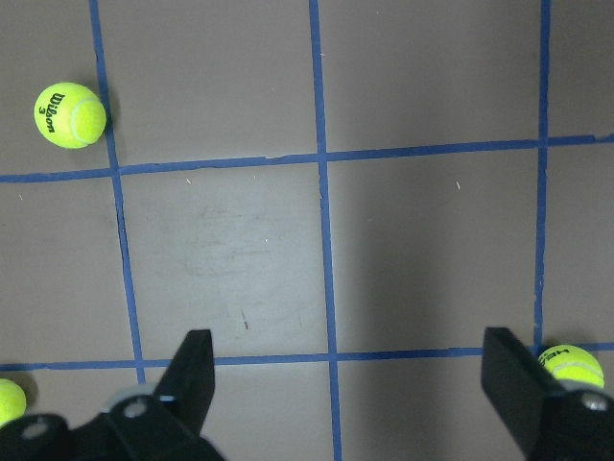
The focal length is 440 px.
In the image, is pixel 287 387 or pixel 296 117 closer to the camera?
pixel 296 117

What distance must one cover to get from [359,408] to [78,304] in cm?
36.2

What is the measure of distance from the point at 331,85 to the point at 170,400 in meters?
0.442

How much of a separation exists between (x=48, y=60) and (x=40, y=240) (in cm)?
20.9

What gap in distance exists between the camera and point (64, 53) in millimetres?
505

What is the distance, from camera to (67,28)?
501 mm

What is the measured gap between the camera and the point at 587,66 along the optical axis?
1.566ft

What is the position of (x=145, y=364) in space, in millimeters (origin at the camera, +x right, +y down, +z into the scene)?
(-201, 162, 545)

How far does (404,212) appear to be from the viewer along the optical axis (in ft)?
1.653

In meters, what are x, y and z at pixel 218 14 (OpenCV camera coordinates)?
(-0.101, -0.239, 0.490)

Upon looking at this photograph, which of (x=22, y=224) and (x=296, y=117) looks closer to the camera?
(x=296, y=117)

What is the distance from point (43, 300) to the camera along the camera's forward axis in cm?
54.1

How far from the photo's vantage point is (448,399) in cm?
52.4

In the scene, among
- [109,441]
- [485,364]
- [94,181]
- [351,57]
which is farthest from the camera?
[94,181]

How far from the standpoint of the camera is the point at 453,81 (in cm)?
48.5

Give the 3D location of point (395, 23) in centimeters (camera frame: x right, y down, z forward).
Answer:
(9.3, -22.6, 48.1)

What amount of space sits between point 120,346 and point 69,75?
0.323 meters

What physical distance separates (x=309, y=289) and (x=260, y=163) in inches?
6.14

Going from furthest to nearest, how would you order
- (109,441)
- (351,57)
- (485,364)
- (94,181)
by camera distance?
(94,181) > (351,57) > (485,364) > (109,441)

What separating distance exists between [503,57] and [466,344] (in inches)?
12.67

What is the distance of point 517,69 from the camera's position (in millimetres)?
481

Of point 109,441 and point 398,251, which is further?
point 398,251

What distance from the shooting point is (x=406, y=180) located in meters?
0.500
